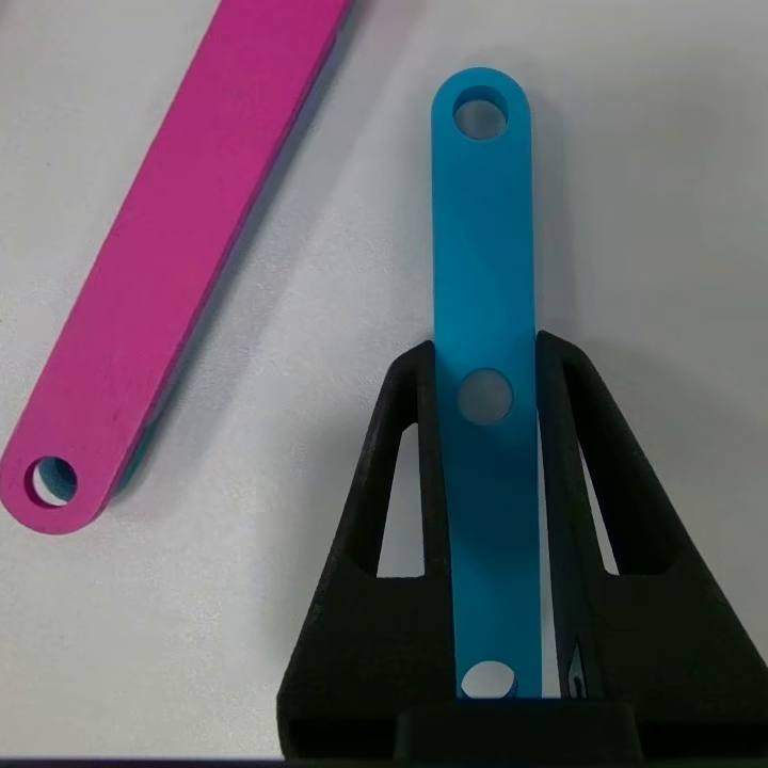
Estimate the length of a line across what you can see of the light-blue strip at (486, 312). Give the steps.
Physical span ≈ 10.8 cm
Endpoints: (473, 68), (505, 668)
Span in the image = sqrt((505 - 473)^2 + (668 - 68)^2) = 601 px
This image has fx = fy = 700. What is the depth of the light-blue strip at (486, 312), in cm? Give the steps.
Distance = focal length * physical span / span in the image = 700 * 10.8 / 601 = 12.6 cm
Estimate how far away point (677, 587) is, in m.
0.083
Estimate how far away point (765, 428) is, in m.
0.133
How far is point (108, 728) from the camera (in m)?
0.132
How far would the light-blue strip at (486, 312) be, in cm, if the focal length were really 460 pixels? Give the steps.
Distance = focal length * physical span / span in the image = 460 * 10.8 / 601 = 8.3 cm
